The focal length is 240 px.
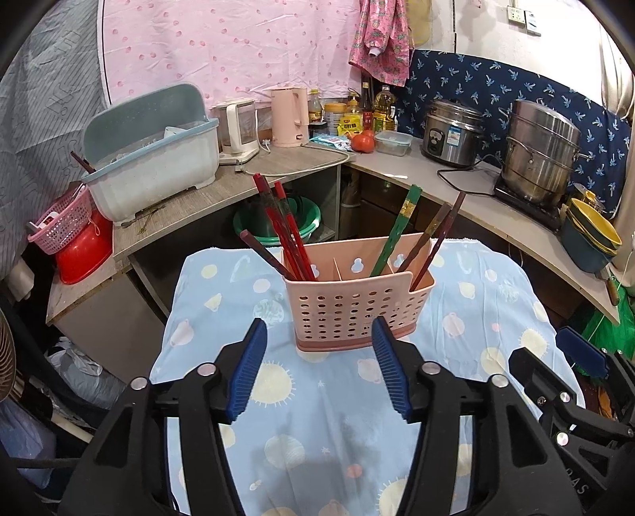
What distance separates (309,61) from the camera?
33.32 inches

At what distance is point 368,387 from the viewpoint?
287 millimetres

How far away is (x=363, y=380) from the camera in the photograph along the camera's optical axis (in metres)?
0.295

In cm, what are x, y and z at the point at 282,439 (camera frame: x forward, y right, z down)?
(23.7, -4.4, 22.2)

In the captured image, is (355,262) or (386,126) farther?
(386,126)

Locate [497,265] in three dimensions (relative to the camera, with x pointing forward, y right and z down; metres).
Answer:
(0.416, 0.379, 0.016)

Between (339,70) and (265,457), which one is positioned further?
(339,70)

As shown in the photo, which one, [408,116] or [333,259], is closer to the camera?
[333,259]

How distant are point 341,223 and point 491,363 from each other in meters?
0.902

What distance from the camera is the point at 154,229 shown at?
0.478 m

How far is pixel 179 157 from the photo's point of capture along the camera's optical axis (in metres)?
0.512

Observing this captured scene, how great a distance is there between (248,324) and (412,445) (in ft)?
0.984

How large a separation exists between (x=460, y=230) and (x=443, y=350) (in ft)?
1.559

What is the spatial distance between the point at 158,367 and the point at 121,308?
0.378 metres

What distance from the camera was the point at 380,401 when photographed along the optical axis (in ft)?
0.887

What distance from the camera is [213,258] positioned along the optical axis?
1.546 feet

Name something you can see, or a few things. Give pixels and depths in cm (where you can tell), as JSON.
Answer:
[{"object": "rice cooker", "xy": [453, 131], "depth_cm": 72.5}, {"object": "blue patterned cloth", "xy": [326, 429], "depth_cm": 24.7}, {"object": "blue-grey dish bin", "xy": [151, 159], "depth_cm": 45.5}, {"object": "pink perforated utensil holder", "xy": [357, 314], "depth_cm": 28.4}, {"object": "steel steamer pot", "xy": [540, 155]}, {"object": "green chopstick", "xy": [399, 226], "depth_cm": 27.8}]

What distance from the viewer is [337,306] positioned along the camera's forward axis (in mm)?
271
